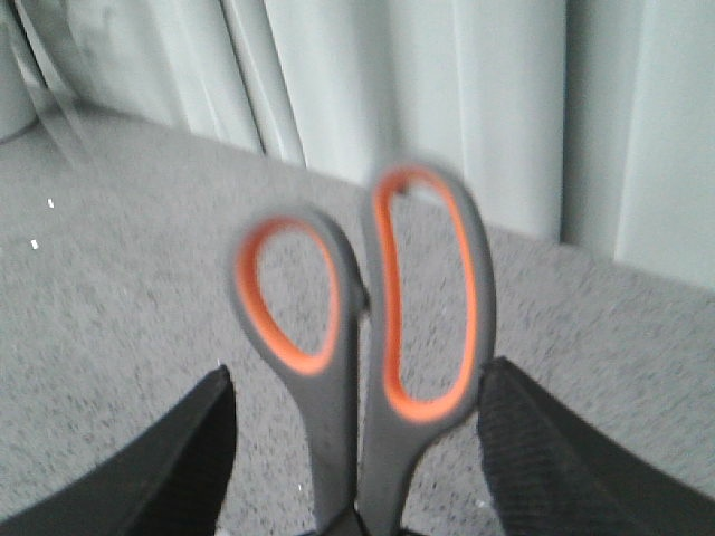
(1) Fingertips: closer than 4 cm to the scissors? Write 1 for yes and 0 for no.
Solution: 0
